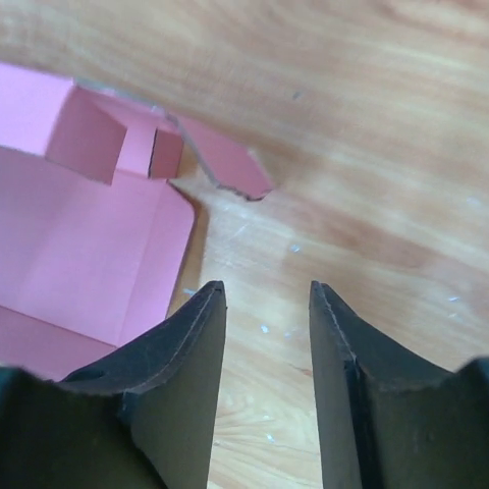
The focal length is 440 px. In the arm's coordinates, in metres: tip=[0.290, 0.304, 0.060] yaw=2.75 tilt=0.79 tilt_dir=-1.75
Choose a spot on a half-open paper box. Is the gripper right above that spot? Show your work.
Half-open paper box: at (32, 223)
Spot straight below the gripper: (276, 270)
Error right in the picture ≈ -0.125 m
Error up in the picture ≈ 0.021 m
Picture right, in the arm's axes = (cos(yaw), sin(yaw)) = (cos(2.75), sin(2.75)) = (-0.924, 0.382)
Picture up, in the arm's axes = (-sin(yaw), cos(yaw)) = (-0.382, -0.924)
Move = error right · picture right + error up · picture up = -0.125 · (-0.924, 0.382) + 0.021 · (-0.382, -0.924) = (0.107, -0.067) m
New position = tip + move = (0.290, 0.304) + (0.107, -0.067) = (0.397, 0.237) m
Distance to move = √(0.107² + (-0.067)²) = 0.126 m
Lined up (within 0.02 m)? 0.126 ≥ 0.02, so no
